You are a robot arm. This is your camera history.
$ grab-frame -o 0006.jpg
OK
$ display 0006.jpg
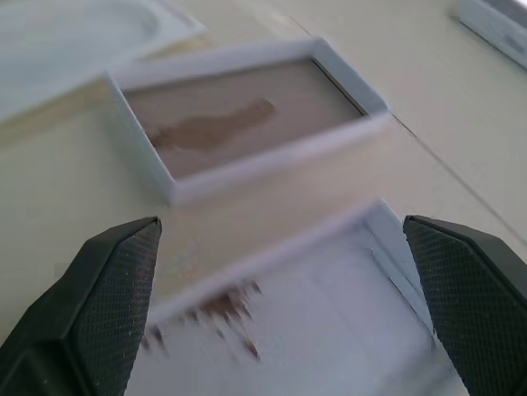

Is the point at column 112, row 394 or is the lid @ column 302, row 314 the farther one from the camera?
lid @ column 302, row 314

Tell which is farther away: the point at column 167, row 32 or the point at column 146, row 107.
point at column 167, row 32

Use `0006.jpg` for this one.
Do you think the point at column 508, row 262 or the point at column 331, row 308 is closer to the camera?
point at column 508, row 262

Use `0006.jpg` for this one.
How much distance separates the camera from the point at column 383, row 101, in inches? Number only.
12.1

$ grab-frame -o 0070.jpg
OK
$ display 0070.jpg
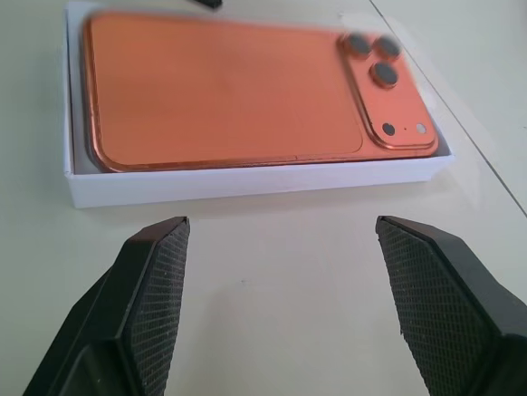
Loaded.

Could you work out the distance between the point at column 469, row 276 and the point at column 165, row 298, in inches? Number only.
2.3

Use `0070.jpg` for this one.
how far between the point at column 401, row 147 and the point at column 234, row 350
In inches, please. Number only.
5.4

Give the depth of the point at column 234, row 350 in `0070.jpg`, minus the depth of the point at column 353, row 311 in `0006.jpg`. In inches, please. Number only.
-3.1

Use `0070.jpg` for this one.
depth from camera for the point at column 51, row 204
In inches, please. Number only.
5.8

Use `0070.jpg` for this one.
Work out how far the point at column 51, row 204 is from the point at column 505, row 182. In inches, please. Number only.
10.8

